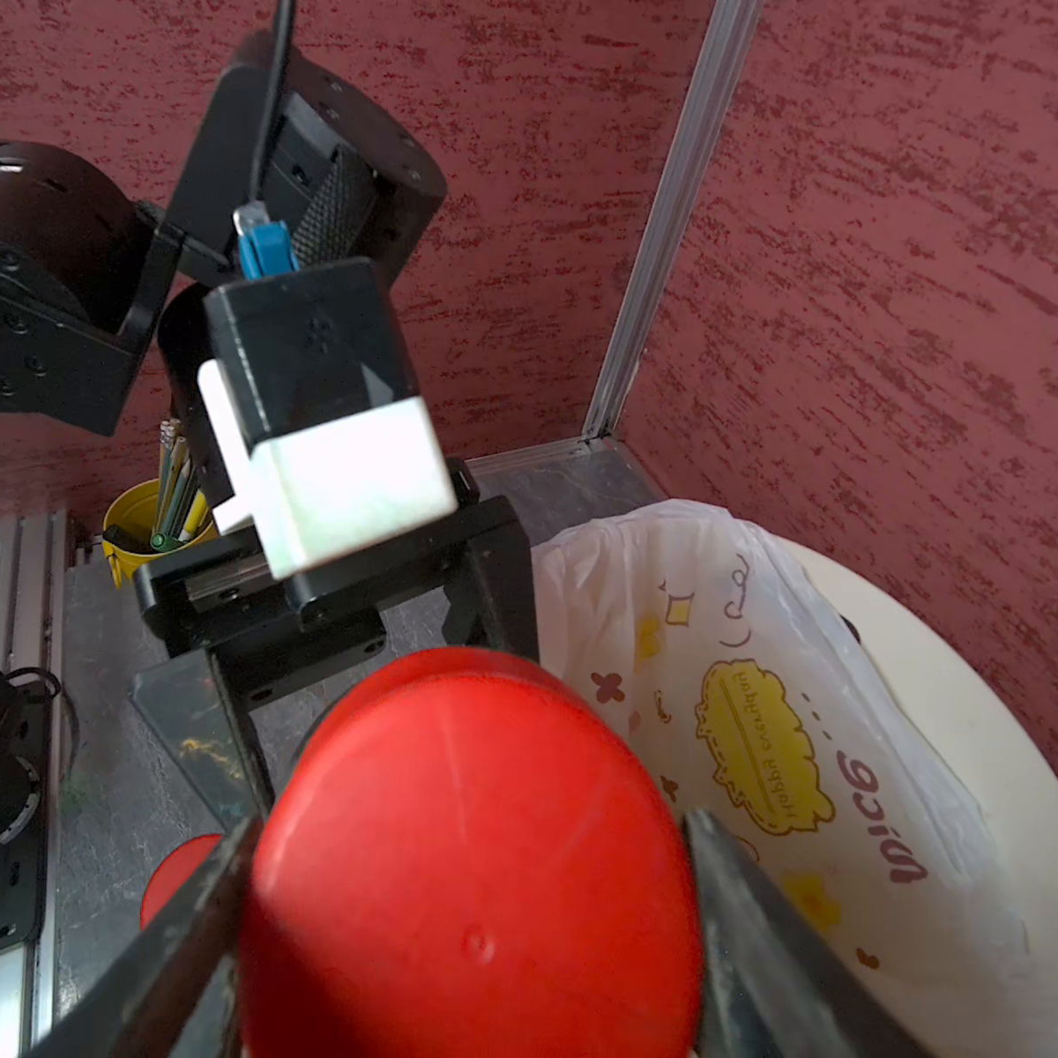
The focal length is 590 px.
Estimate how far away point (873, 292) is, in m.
0.530
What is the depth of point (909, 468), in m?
0.533
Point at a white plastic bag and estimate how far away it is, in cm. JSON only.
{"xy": [689, 629], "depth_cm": 36.6}
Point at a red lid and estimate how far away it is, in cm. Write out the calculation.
Location: (471, 909)
Edge pixels: (257, 853), (685, 853)
Size in the image = 685 − 257 = 428 px
Actual size ≈ 5.8 cm
Depth = focal length × actual size / size in the image = 590 × 5.8 / 428 = 8.0 cm
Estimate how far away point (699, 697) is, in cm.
38.0
